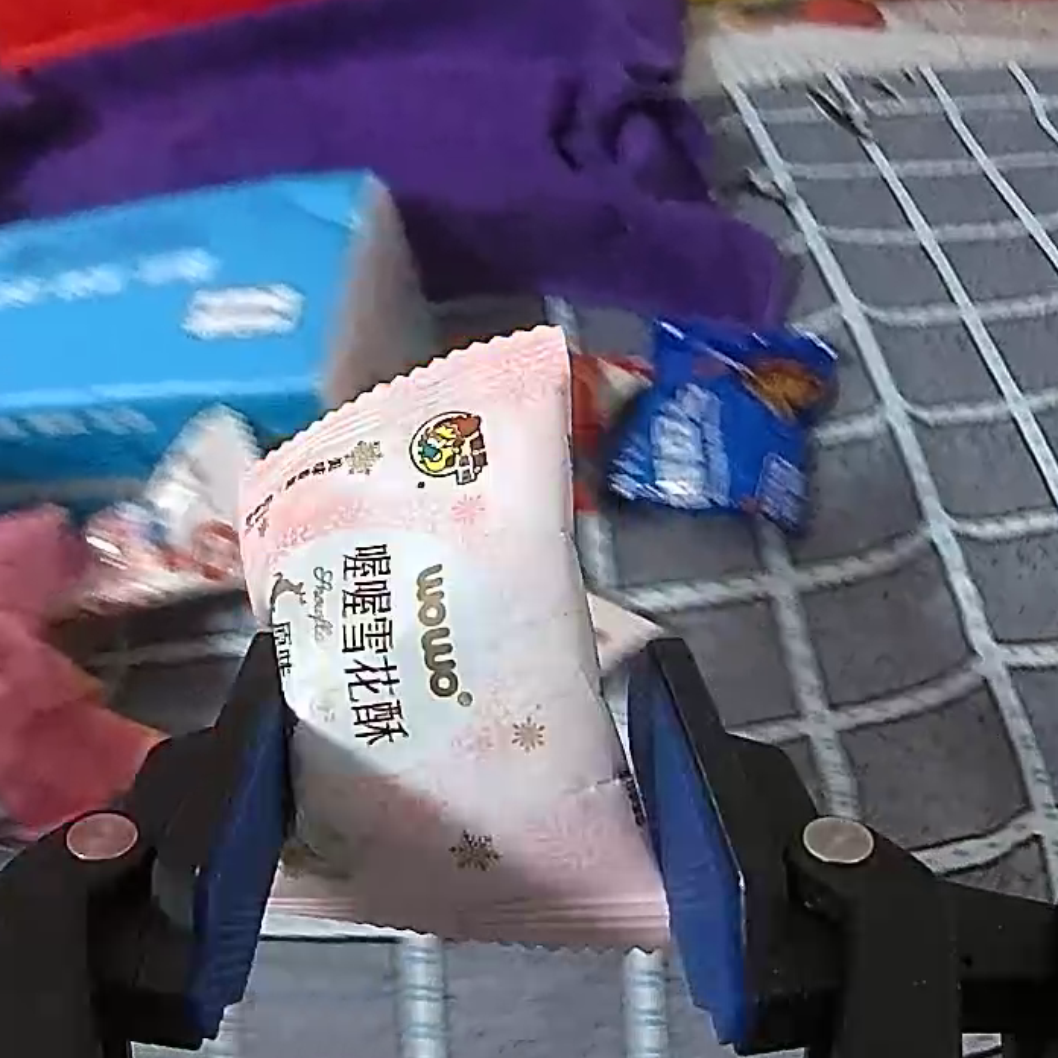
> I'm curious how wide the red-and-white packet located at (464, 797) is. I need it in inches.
1.4 in
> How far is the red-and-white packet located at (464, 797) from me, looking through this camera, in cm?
9.1 cm
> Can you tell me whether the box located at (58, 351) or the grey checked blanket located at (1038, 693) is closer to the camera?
the grey checked blanket
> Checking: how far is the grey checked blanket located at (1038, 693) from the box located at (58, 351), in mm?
248 mm
